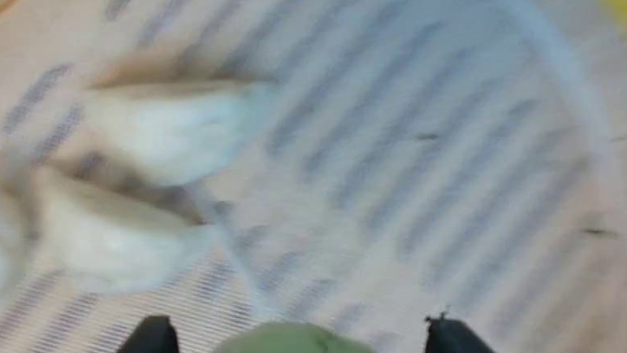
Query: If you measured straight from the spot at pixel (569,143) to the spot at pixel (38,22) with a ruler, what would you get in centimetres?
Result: 18.7 centimetres
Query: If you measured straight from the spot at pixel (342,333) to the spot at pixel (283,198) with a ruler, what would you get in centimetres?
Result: 4.9 centimetres
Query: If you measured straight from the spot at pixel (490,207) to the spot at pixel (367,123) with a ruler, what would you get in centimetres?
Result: 5.2 centimetres
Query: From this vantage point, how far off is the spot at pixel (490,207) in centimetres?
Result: 25.7 centimetres
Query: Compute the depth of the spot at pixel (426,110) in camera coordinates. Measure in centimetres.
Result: 25.7 centimetres
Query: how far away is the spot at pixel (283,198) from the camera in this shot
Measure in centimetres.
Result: 24.1 centimetres
